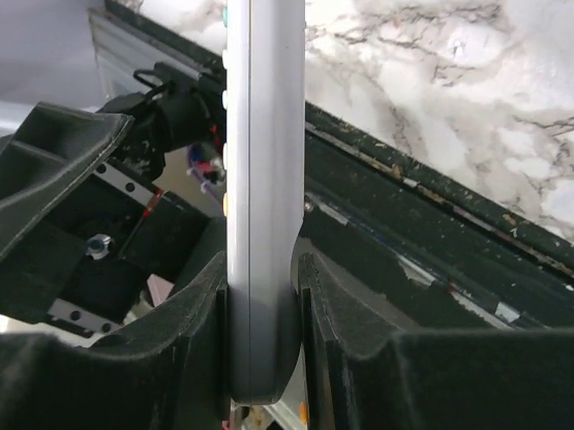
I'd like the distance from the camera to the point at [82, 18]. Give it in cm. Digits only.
60.7

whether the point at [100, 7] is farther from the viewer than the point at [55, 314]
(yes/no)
Yes.

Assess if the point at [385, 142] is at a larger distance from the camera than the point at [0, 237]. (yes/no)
Yes.

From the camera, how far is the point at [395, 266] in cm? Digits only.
38.0

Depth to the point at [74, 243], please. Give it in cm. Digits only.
22.0

